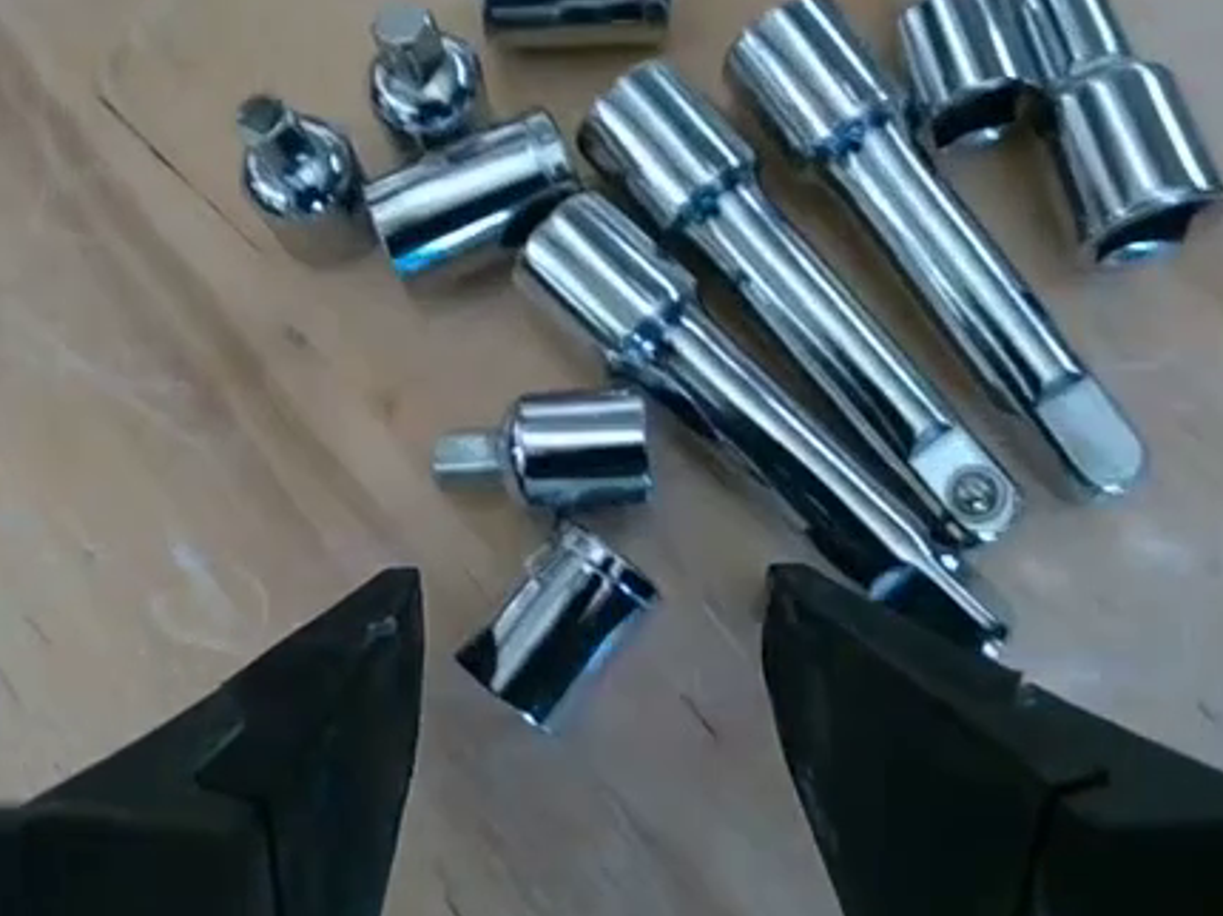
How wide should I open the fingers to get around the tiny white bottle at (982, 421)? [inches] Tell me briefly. I don't see a tiny white bottle.
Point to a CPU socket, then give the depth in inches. I can't tell, because I don't see any CPU socket.
